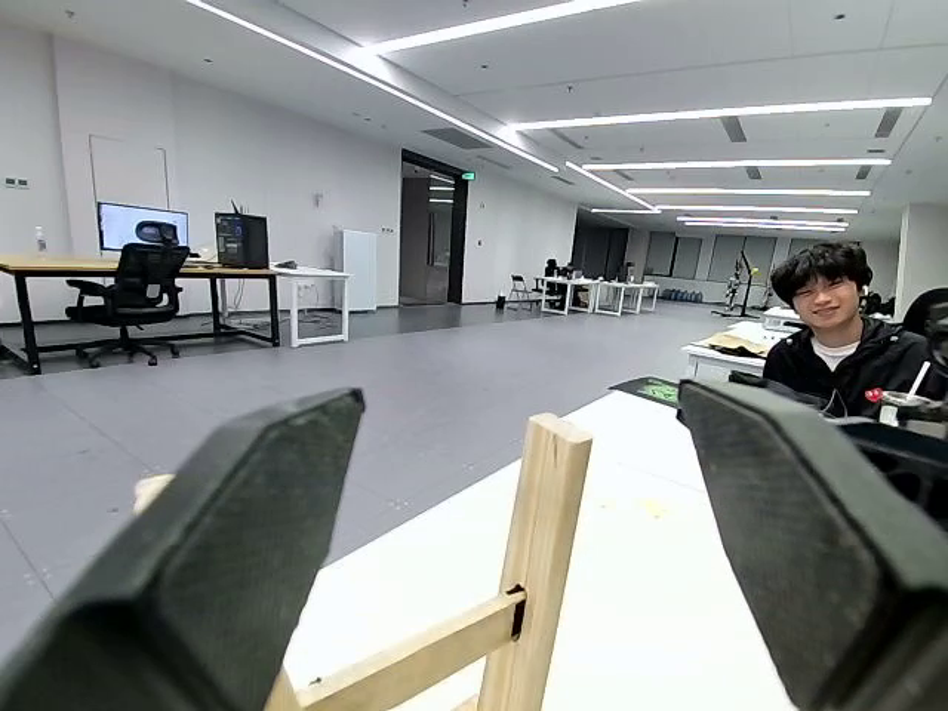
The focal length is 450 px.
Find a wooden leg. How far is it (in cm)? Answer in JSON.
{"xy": [541, 544], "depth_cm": 20.5}
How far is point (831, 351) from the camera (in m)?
1.080
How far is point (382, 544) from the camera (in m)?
0.462
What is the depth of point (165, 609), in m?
0.048
